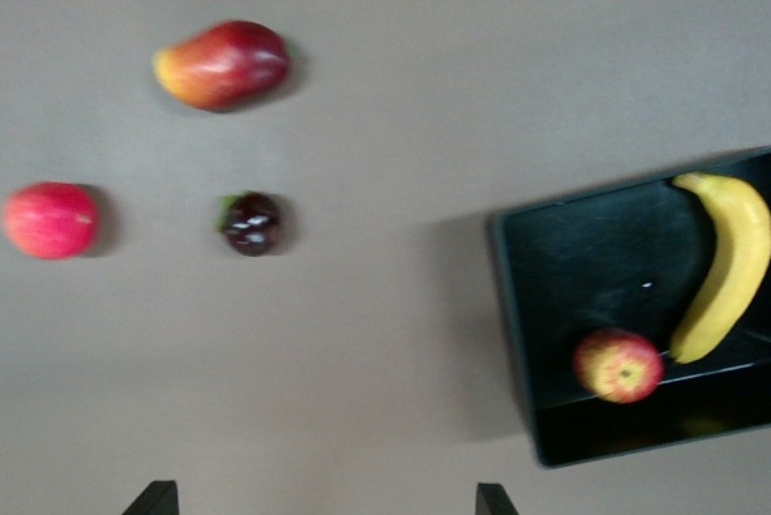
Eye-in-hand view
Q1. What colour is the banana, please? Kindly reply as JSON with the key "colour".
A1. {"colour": "yellow"}

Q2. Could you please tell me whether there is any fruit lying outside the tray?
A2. Yes, there is.

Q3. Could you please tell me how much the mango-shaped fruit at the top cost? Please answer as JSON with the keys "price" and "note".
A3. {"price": null, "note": "Sorry, the price can't be told from the photo."}

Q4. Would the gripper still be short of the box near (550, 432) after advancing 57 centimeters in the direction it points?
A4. Nope

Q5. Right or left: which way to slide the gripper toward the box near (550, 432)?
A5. right

